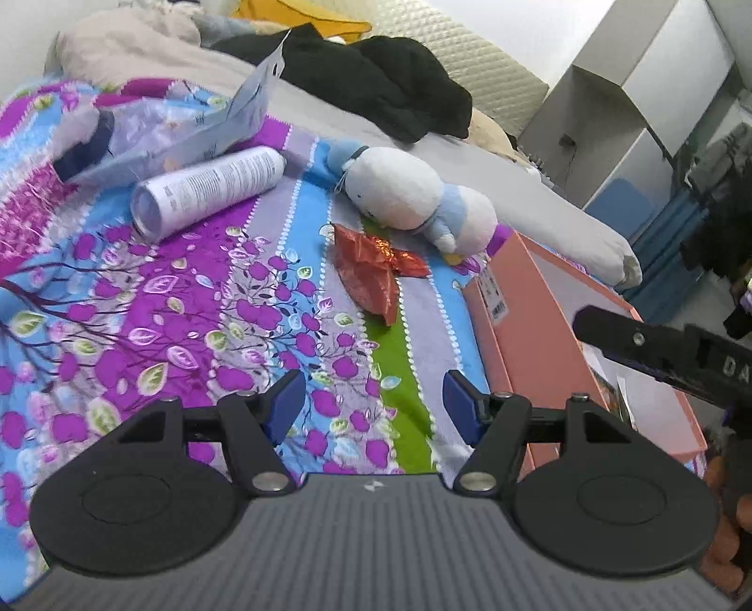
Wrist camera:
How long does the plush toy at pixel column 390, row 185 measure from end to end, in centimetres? 26.1 cm.
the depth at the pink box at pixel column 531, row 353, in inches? 12.9 in.
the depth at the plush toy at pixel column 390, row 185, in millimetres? 420 mm.
